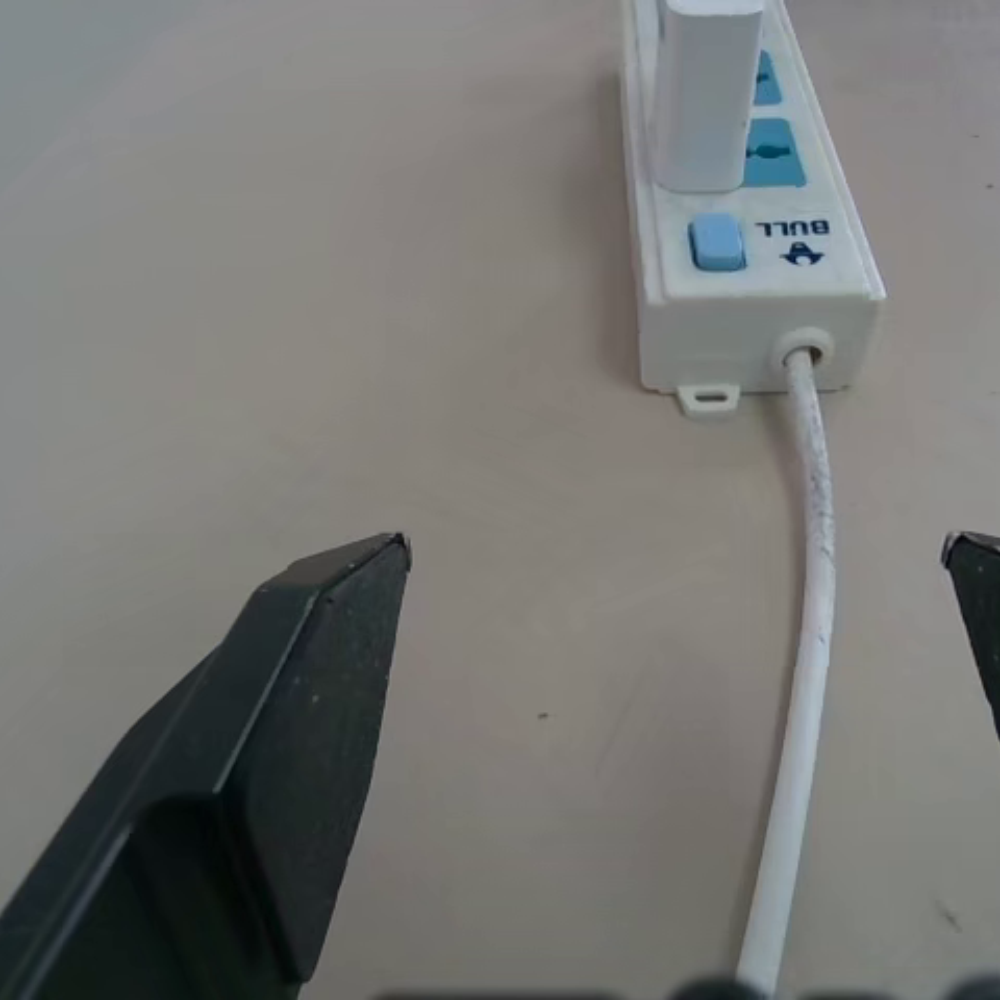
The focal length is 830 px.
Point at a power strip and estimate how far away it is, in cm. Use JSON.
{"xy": [755, 269], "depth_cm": 19.2}
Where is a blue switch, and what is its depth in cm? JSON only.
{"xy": [713, 230], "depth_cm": 19.6}
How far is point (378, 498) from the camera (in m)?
0.19
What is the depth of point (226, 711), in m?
0.06
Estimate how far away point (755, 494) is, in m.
0.19
